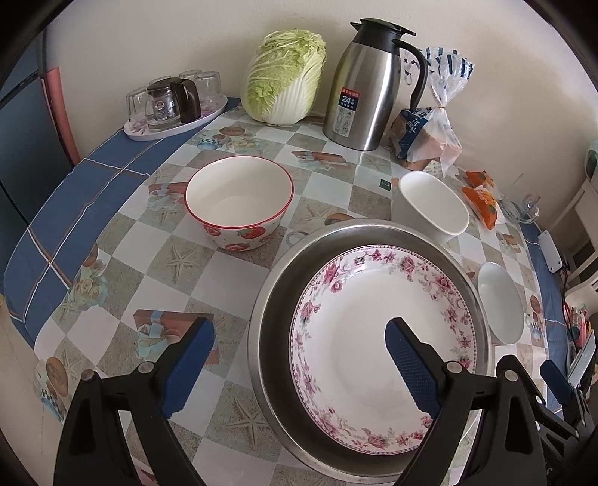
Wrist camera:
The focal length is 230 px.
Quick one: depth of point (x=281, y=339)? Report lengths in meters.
That's 0.149 m.
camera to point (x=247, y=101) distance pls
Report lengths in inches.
Maybe 13.9 in.
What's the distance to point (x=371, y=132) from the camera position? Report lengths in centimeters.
38.1 cm, roughly.
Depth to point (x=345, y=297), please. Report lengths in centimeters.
Roughly 19.6 cm.
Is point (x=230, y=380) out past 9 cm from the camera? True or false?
True
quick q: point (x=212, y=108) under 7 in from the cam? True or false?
False
